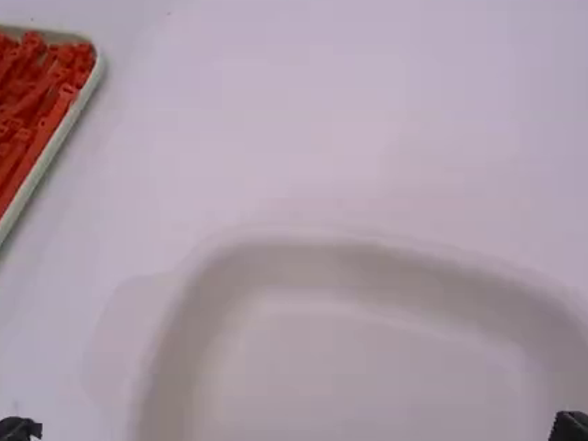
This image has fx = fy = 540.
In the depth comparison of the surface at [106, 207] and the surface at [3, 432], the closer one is the surface at [3, 432].
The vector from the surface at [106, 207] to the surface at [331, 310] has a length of 15 centimetres.
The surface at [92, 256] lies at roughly 30 centimetres from the camera.
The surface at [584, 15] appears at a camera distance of 37 centimetres.
